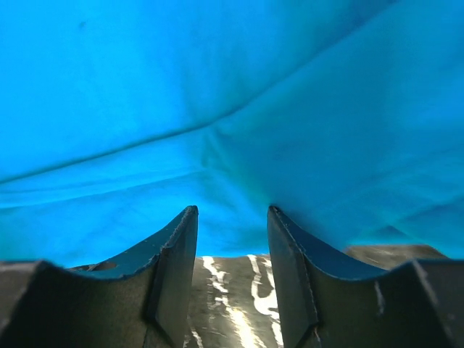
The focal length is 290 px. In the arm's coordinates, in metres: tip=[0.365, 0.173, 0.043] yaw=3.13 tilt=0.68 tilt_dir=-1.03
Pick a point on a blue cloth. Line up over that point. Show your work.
Blue cloth: at (146, 109)
Going straight down, the gripper lands at: (247, 198)
Offset right in the image ≈ -0.069 m
Offset up in the image ≈ 0.050 m
Image right, in the arm's axes = (cos(yaw), sin(yaw)) = (cos(3.13), sin(3.13)) = (-1.000, 0.012)
Image up, in the arm's axes = (-sin(yaw), cos(yaw)) = (-0.012, -1.000)
Move = offset right × image right + offset up × image up = -0.069 × (-1.000, 0.012) + 0.050 × (-0.012, -1.000) = (0.068, -0.051) m
Goal = tip + move = (0.365, 0.173) + (0.068, -0.051) = (0.433, 0.122) m
Length of the move = √(0.068² + (-0.051)²) = 0.085 m
Lined up before moving (within 0.02 m)? 0.085 ≥ 0.02, so no
